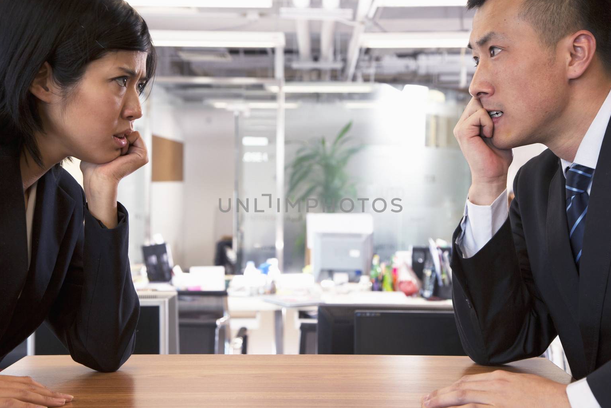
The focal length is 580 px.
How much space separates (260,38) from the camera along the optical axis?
229 inches

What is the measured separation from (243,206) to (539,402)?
6.62 meters

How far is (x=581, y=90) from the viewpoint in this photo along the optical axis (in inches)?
54.7

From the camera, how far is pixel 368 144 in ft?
24.4

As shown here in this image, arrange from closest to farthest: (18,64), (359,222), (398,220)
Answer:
(18,64) → (359,222) → (398,220)

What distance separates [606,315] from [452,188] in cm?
640

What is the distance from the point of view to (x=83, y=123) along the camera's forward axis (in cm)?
136

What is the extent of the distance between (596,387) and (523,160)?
5248 millimetres

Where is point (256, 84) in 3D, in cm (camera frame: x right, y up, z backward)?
(-64, 157, -755)

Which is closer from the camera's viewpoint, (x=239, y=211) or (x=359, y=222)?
(x=359, y=222)

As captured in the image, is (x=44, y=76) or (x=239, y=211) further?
(x=239, y=211)

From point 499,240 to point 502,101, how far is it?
1.15 feet

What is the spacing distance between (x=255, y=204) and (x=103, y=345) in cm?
622

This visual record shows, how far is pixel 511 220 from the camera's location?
5.31 feet

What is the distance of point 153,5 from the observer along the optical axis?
5.20m

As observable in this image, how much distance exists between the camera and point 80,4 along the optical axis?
1.30 metres

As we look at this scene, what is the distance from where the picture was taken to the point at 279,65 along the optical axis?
26.0 ft

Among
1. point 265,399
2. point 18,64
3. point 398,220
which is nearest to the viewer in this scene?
point 265,399

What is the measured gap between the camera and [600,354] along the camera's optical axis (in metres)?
1.23

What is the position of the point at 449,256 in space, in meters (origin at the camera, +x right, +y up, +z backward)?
(1.05, -0.38, -4.19)

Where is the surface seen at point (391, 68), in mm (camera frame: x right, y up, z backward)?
(1178, 1869, -7913)

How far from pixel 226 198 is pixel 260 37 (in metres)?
5.05
